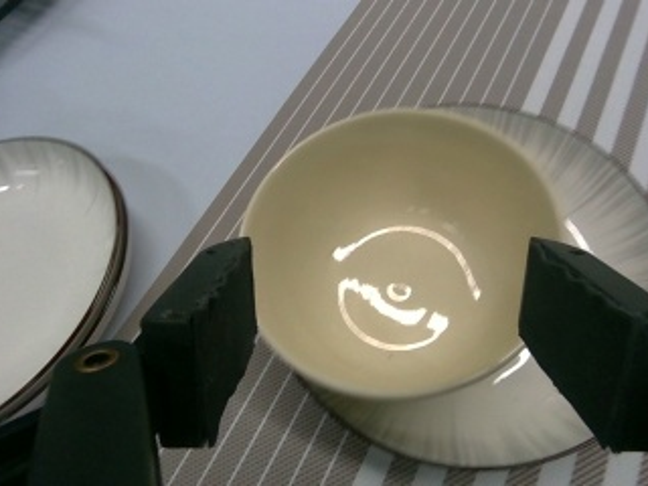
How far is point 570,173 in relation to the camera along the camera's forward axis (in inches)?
8.59

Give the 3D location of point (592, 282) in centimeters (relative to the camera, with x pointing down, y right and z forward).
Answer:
(0.7, 4.8, 7.6)

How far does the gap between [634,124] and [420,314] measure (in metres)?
0.175

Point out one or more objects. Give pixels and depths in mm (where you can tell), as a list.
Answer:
- ribbed plate (620, 264)
- cream bowl (403, 294): 219 mm

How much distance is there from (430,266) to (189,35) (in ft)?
0.953

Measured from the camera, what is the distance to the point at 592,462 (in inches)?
6.86

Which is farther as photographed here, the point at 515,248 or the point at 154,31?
the point at 154,31

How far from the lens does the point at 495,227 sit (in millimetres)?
194

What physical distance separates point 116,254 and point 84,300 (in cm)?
4.0

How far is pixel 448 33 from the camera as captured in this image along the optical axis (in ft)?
1.026

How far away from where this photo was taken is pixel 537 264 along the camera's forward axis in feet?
0.299

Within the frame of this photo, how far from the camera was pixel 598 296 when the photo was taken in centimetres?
7.2

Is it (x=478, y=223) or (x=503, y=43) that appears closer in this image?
(x=478, y=223)

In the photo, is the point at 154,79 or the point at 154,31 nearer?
the point at 154,79

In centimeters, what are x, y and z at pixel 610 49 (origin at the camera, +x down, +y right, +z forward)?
(-12.7, 18.9, 27.7)

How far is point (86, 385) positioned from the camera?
6.2cm

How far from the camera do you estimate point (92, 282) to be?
250 mm

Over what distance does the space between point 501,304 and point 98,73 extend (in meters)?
0.360
